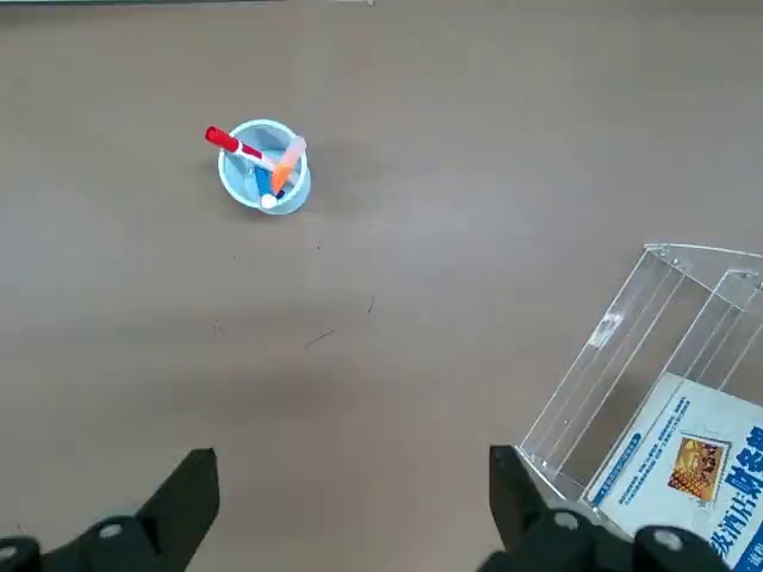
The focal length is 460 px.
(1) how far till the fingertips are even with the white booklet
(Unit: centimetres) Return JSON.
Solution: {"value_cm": 27.1}
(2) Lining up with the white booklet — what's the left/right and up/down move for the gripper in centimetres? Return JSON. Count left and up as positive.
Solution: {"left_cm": -29.9, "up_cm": -15.4}
